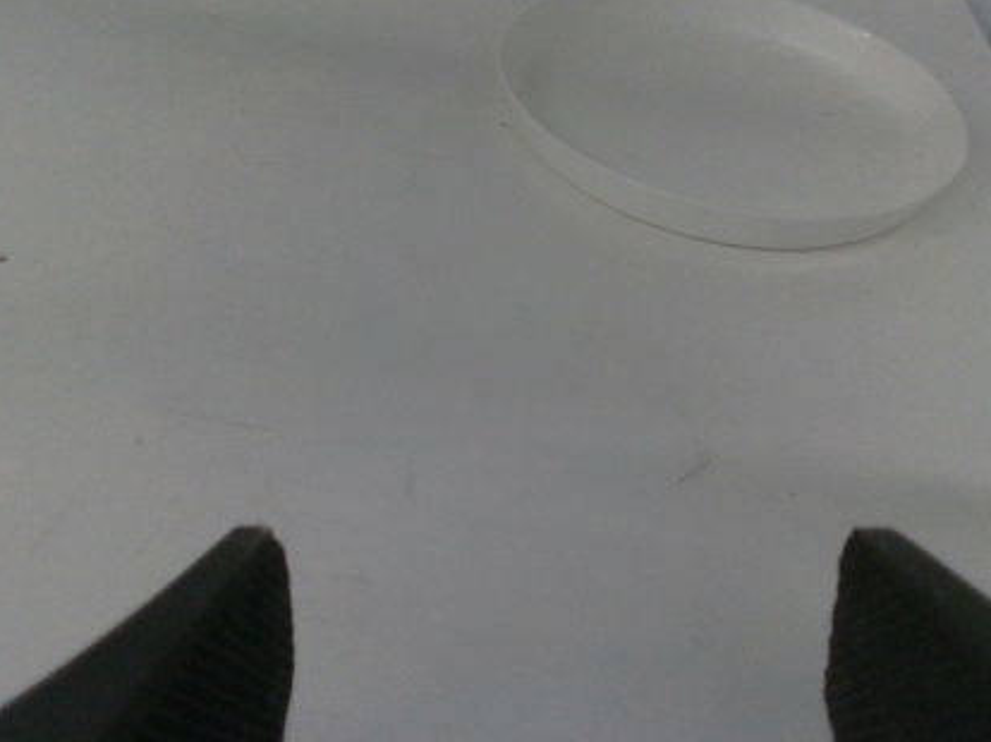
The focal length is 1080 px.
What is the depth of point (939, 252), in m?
0.38
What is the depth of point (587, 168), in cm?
37.7
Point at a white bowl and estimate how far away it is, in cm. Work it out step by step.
Position in the image: (731, 108)
Edges: (501, 69), (963, 161)
Size in the image = √((963 − 501)² + (161 − 69)²) = 471 px
True size ≈ 18.0 cm
Depth = focal length × true size ÷ size in the image = 1080 × 18.0 ÷ 471 = 41.3 cm
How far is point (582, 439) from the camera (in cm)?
29.2
